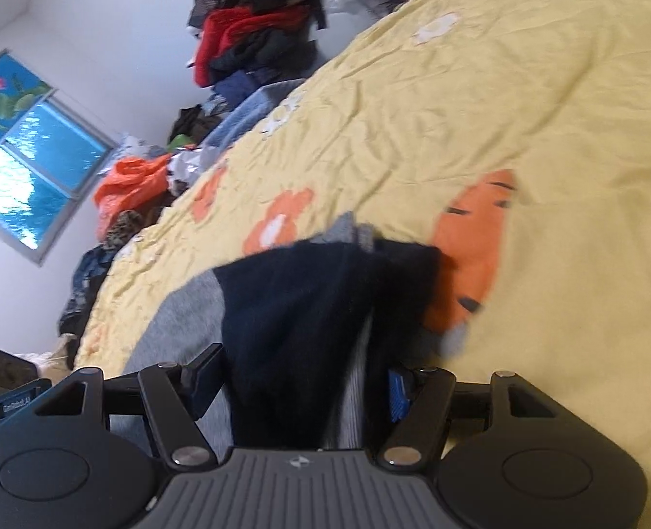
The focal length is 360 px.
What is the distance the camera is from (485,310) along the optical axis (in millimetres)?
128

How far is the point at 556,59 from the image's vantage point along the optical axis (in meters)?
0.160

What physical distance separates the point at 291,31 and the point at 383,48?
140.0cm

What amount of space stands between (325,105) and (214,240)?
8.51 inches

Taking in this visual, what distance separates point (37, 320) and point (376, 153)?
7.835 feet

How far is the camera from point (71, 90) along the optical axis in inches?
83.83

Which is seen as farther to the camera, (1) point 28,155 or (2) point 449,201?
(1) point 28,155

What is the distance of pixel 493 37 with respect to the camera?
0.225 meters

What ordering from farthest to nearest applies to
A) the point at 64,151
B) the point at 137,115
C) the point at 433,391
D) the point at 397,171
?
the point at 137,115, the point at 64,151, the point at 397,171, the point at 433,391

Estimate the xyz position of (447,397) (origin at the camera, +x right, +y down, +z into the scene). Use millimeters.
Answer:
(30, 32, 79)

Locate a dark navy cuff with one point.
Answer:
[302,310]

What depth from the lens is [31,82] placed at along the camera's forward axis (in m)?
1.860

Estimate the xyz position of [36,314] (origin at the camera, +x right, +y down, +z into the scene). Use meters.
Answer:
(-1.818, 0.318, 1.713)

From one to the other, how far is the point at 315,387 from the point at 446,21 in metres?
0.381

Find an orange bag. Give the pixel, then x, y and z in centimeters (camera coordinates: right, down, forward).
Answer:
[132,184], at (-62.4, -26.3, 103.2)

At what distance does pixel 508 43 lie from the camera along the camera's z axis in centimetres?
20.6

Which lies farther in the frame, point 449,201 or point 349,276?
point 449,201

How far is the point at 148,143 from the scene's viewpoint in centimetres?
256.0

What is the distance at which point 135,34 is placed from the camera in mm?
2012

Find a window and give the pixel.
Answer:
(26, 175)
